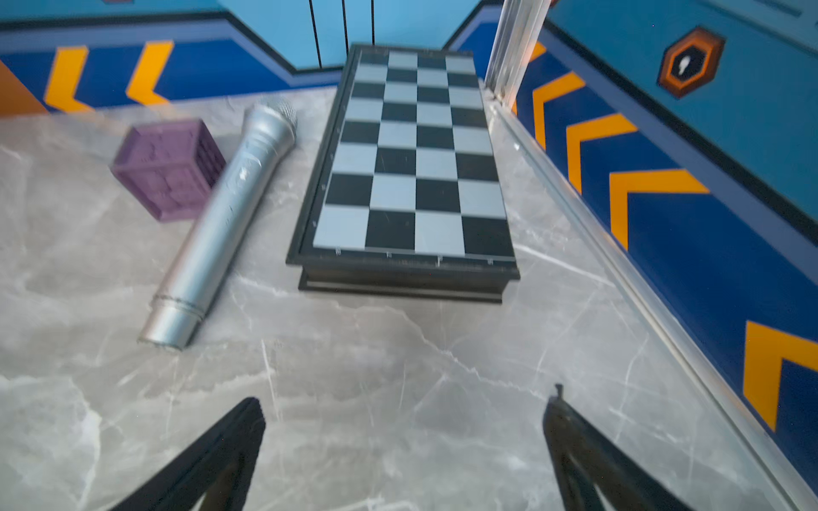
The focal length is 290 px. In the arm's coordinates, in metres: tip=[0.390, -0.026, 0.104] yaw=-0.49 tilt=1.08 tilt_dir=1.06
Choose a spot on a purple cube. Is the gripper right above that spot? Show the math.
Purple cube: pixel (168, 168)
Where the gripper would land: (395, 437)
Error right in the image ≈ -0.178 m
Error up in the image ≈ 0.159 m
Image right, in the arm's axes = (cos(yaw), sin(yaw)) = (cos(-0.49), sin(-0.49)) = (0.882, -0.471)
Image up, in the arm's axes = (-sin(yaw), cos(yaw)) = (0.471, 0.882)
Move = error right × image right + error up × image up = -0.178 × (0.882, -0.471) + 0.159 × (0.471, 0.882) = (-0.082, 0.224) m
Target = tip + move = (0.390, -0.026) + (-0.082, 0.224) = (0.308, 0.198) m
Length of the move = √((-0.082)² + 0.224²) = 0.239 m
Lined up (within 0.02 m)? 0.239 ≥ 0.02, so no
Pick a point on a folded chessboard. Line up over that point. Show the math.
Folded chessboard: pixel (412, 168)
Where the gripper would land: (395, 437)
Error right in the image ≈ 0.009 m
Error up in the image ≈ 0.179 m
Image right, in the arm's axes = (cos(yaw), sin(yaw)) = (cos(-0.49), sin(-0.49)) = (0.882, -0.471)
Image up, in the arm's axes = (-sin(yaw), cos(yaw)) = (0.471, 0.882)
Move = error right × image right + error up × image up = 0.009 × (0.882, -0.471) + 0.179 × (0.471, 0.882) = (0.092, 0.154) m
Target = tip + move = (0.390, -0.026) + (0.092, 0.154) = (0.482, 0.128) m
Length of the move = √(0.092² + 0.154²) = 0.179 m
Lined up already (within 0.02 m)? 0.179 ≥ 0.02, so no
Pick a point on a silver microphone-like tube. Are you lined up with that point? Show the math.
Silver microphone-like tube: pixel (221, 225)
Where the gripper would land: (395, 437)
Error right in the image ≈ -0.133 m
Error up in the image ≈ 0.123 m
Image right, in the arm's axes = (cos(yaw), sin(yaw)) = (cos(-0.49), sin(-0.49)) = (0.882, -0.471)
Image up, in the arm's axes = (-sin(yaw), cos(yaw)) = (0.471, 0.882)
Move = error right × image right + error up × image up = -0.133 × (0.882, -0.471) + 0.123 × (0.471, 0.882) = (-0.059, 0.171) m
Target = tip + move = (0.390, -0.026) + (-0.059, 0.171) = (0.331, 0.145) m
Length of the move = √((-0.059)² + 0.171²) = 0.181 m
Lined up (within 0.02 m)? 0.181 ≥ 0.02, so no
